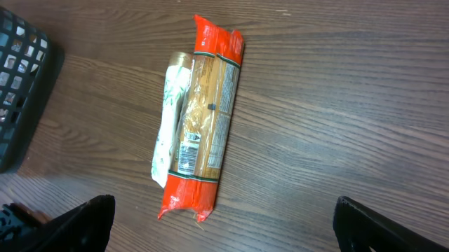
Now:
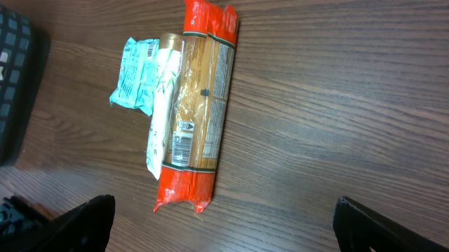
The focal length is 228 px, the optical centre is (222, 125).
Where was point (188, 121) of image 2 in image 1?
[195, 132]
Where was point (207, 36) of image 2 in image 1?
[215, 56]
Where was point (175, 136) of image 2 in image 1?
[182, 146]
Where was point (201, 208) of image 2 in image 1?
[203, 217]
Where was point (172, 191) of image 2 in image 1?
[177, 198]
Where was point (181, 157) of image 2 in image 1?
[187, 165]
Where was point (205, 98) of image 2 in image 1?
[212, 112]
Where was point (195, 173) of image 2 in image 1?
[199, 182]
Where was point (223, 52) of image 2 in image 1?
[229, 71]
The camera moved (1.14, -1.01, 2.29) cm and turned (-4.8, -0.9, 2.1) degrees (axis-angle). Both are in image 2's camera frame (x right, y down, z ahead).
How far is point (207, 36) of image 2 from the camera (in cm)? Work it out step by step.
Match in image 1: (215, 56)
Lens distortion: small
With the camera's turn undone = (215, 56) rotated by (4.8, 0.9, -2.1) degrees = (215, 35)
Shift in x = 215 - 207 = 8 px, too small to triangulate
Depth ≈ 30.8 cm
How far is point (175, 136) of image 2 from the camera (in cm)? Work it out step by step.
Match in image 1: (182, 146)
Lens distortion: small
With the camera's turn undone = (182, 146) rotated by (4.8, 0.9, -2.1) degrees = (186, 128)
Shift in x = 186 - 175 = 11 px
Pixels from centre = 186 - 222 = -36 px
Depth = (focal length × move right - pixels from centre × move ahead) / shift = (228 × 1.14 - (-36) × 2.29) / 11 = (259.92 - (-82.44)) / 11 = 342.36 / 11 = 31.1 cm
